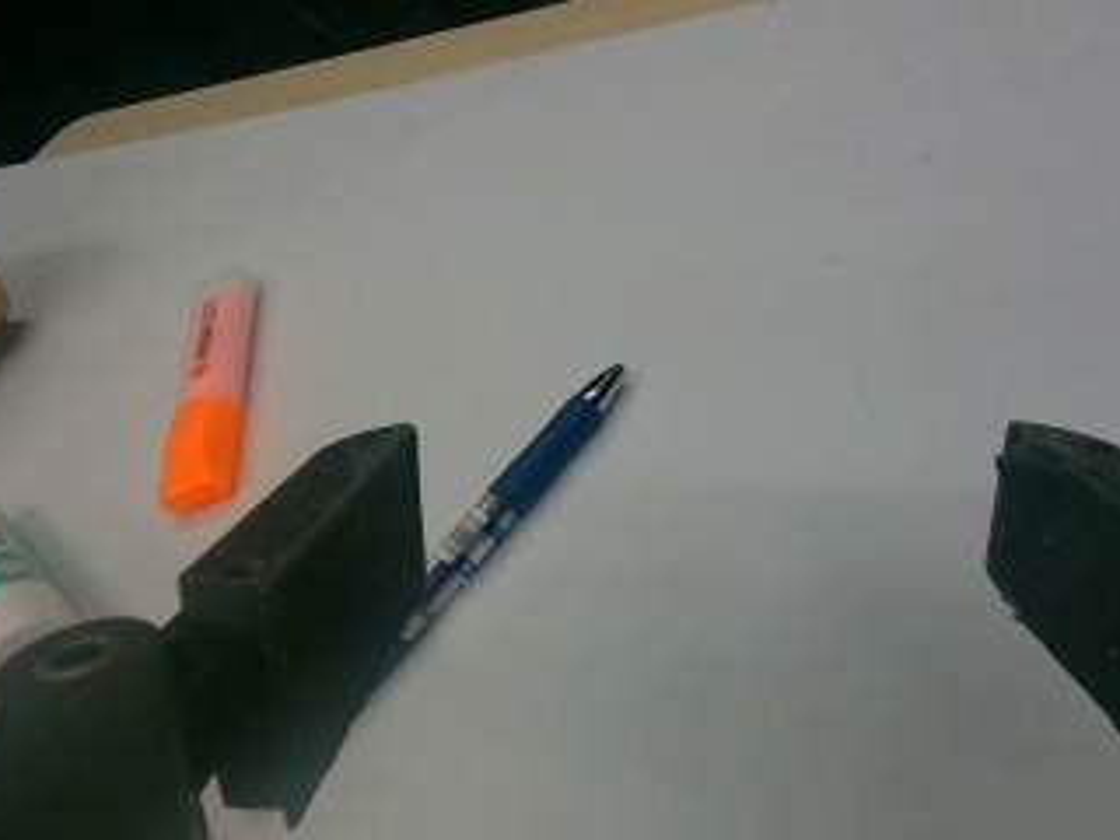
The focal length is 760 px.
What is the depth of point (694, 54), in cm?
32.7
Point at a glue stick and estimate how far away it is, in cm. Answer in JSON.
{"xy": [12, 603], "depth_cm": 22.7}
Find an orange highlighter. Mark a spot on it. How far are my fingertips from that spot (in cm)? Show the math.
Where the fingertips would meet: pixel (695, 462), depth: about 11.2 cm
Orange highlighter: pixel (201, 446), depth: about 26.0 cm
Ahead = object depth - fingertip depth = 26.0 - 11.2 = 14.8 cm
Right of the fingertips: about -15.8 cm
Down from the fingertips: about 0.3 cm
Distance = sqrt(ahead^2 + right^2 + down^2) = sqrt(14.8^2 + (-15.8)^2 + 0.3^2) = 21.7 cm
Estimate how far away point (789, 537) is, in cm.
18.5
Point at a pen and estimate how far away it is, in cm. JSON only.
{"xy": [516, 491], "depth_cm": 21.0}
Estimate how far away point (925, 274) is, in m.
0.218
